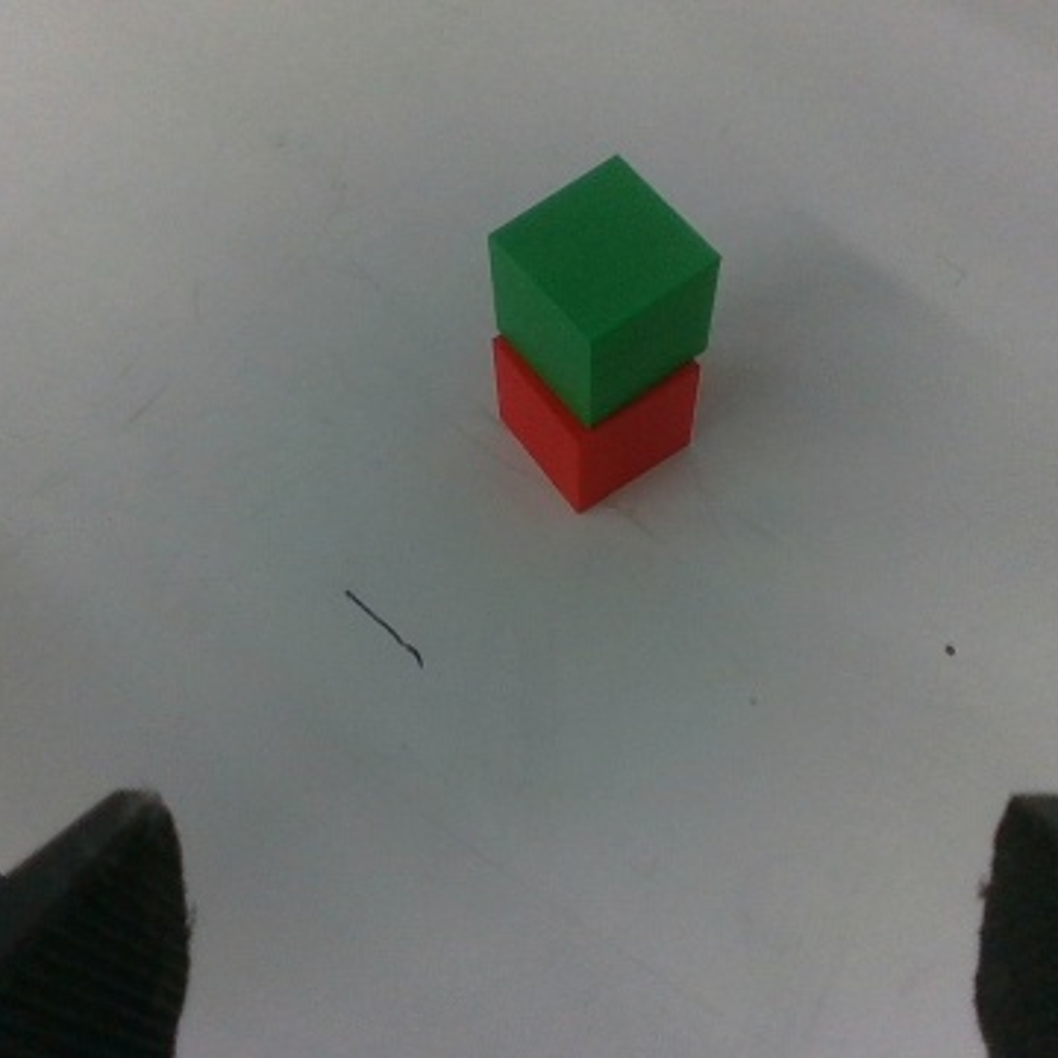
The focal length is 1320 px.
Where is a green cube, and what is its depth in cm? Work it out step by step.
Position in the image: (603, 265)
Opposite edges: (545, 200), (667, 374)
Apparent size = sqrt((667 - 545)^2 + (374 - 200)^2) = 213 px
Actual size: about 6.5 cm
Distance from the camera = focal length * actual size / apparent size = 1320 * 6.5 / 213 = 40.3 cm
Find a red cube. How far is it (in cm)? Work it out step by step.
Position in the image: (589, 456)
Opposite edges: (505, 418), (688, 443)
Apparent size = sqrt((688 - 505)^2 + (443 - 418)^2) = 185 px
Actual size: about 6.5 cm
Distance from the camera = focal length * actual size / apparent size = 1320 * 6.5 / 185 = 46.4 cm
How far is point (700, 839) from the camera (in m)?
0.412
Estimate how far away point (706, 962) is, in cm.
39.6
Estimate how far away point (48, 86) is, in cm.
56.5
